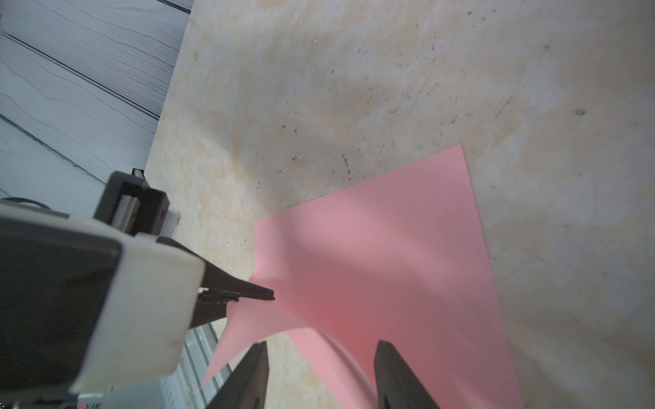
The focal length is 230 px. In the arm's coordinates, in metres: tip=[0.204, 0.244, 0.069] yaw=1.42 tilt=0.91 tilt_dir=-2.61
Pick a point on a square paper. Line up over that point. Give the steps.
Square paper: at (389, 248)
Spot straight below the gripper: (384, 322)
Offset right in the picture ≈ 0.006 m
Offset up in the picture ≈ 0.041 m
Picture right, in the arm's axes = (cos(yaw), sin(yaw)) = (cos(1.42), sin(1.42)) = (0.150, 0.989)
Picture up, in the arm's axes = (-sin(yaw), cos(yaw)) = (-0.989, 0.150)
Move = offset right × picture right + offset up × picture up = 0.006 × (0.150, 0.989) + 0.041 × (-0.989, 0.150) = (-0.040, 0.012) m
Goal = tip + move = (0.204, 0.244) + (-0.040, 0.012) = (0.164, 0.256) m
Distance to move = √((-0.040)² + 0.012²) = 0.042 m
Already lined up (within 0.02 m)? 0.042 ≥ 0.02, so no
